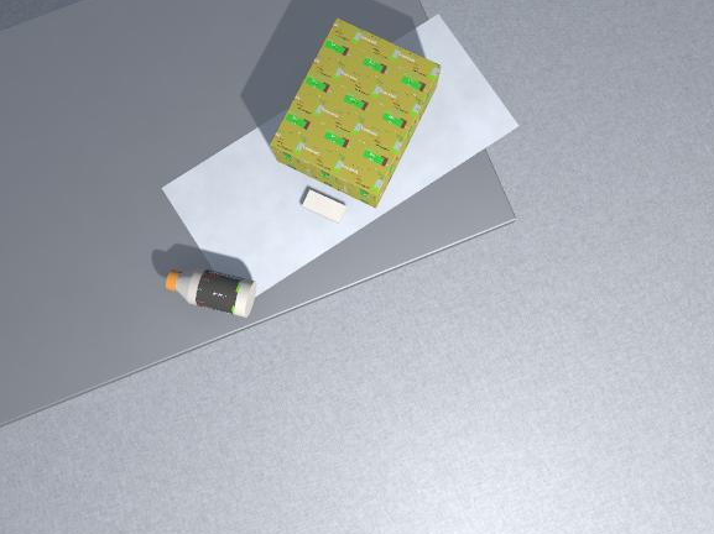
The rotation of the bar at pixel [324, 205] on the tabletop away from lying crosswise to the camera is 25°.
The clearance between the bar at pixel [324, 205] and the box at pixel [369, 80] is 0.018 m.
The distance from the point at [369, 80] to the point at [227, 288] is 0.362 m.
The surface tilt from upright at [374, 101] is 90°.
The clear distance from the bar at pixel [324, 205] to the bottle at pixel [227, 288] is 0.135 m.
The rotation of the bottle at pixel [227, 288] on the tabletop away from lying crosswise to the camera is 14°.
